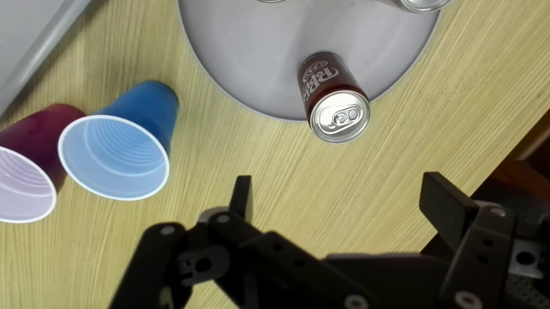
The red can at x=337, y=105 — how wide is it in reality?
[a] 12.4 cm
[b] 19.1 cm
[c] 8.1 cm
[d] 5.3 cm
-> [d] 5.3 cm
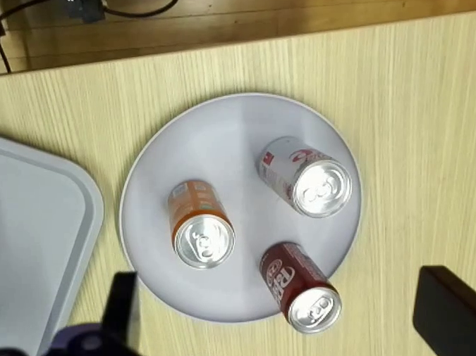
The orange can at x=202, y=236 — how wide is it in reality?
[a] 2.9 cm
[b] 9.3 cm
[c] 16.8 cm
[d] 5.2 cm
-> [d] 5.2 cm
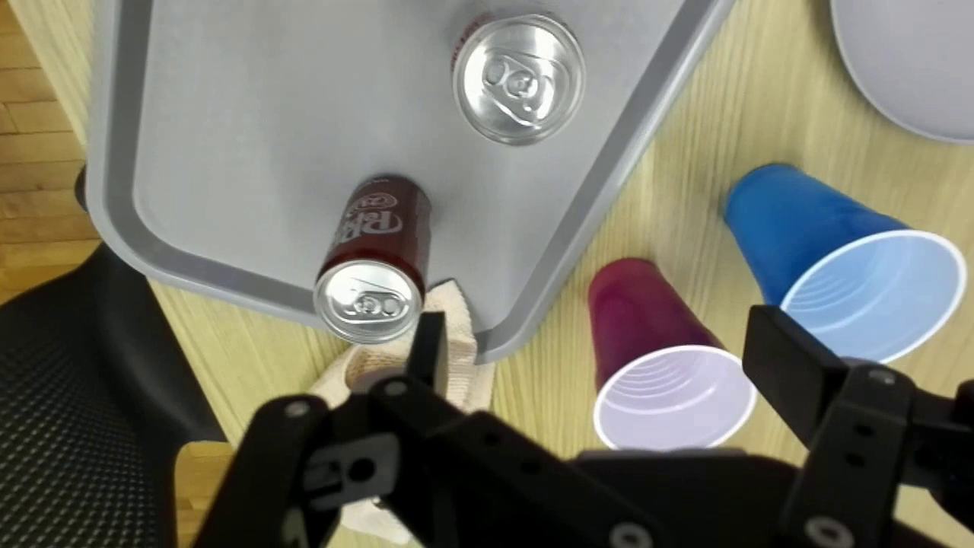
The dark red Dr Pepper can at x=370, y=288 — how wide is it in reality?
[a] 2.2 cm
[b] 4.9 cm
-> [b] 4.9 cm
